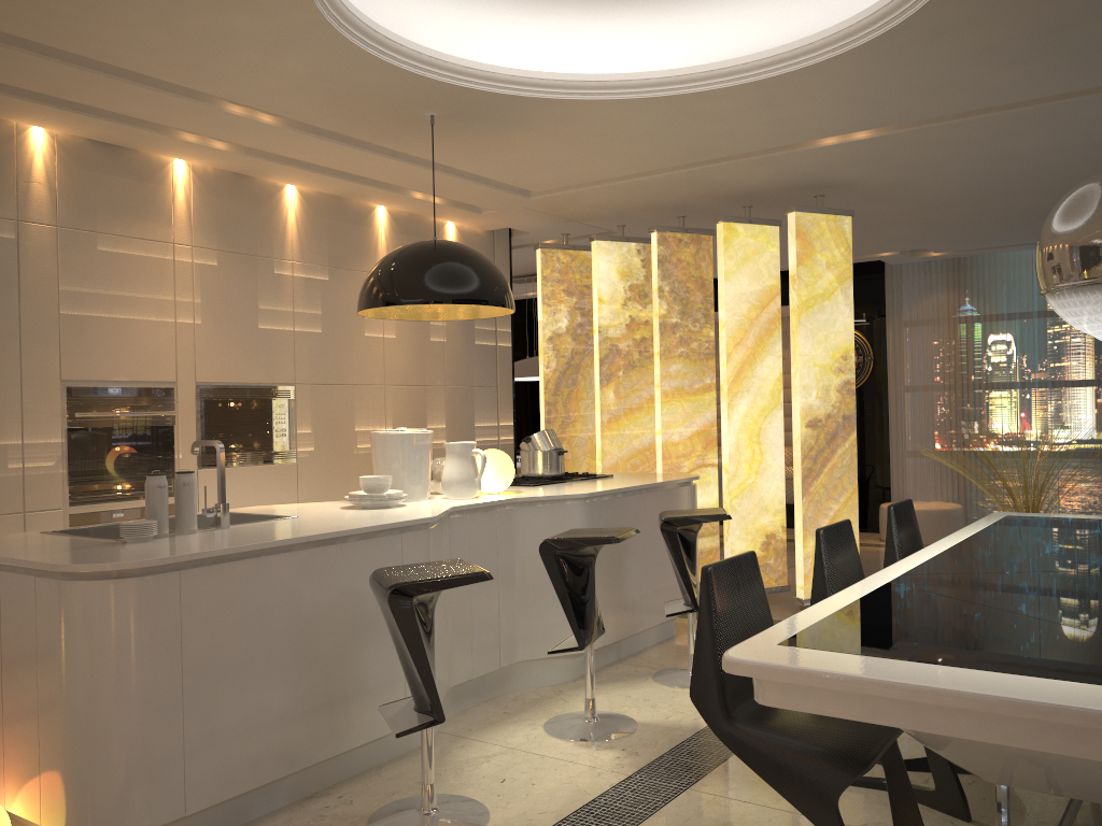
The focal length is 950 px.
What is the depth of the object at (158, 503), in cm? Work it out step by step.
Endpoints: (157, 470), (158, 535)
Real size ~ 21.4 cm
Size in the image = sqrt((158 - 157)**2 + (535 - 470)**2) = 65 px
Distance from the camera = focal length * real size / size in the image = 950 * 21.4 / 65 = 312.8 cm
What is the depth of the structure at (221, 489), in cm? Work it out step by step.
Endpoints: (216, 439), (222, 527)
Real size ~ 31.1 cm
Size in the image = sqrt((222 - 216)**2 + (527 - 439)**2) = 88 px
Distance from the camera = focal length * real size / size in the image = 950 * 31.1 / 88 = 335.7 cm
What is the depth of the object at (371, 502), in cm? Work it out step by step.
Endpoints: (346, 500), (404, 502)
Real size ~ 24.5 cm
Size in the image = sqrt((404 - 346)**2 + (502 - 500)**2) = 58 px
Distance from the camera = focal length * real size / size in the image = 950 * 24.5 / 58 = 401.3 cm
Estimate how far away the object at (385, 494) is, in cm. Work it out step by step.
Endpoints: (346, 495), (405, 494)
Real size ~ 25.0 cm
Size in the image = sqrt((405 - 346)**2 + (495 - 494)**2) = 59 px
Distance from the camera = focal length * real size / size in the image = 950 * 25.0 / 59 = 402.5 cm
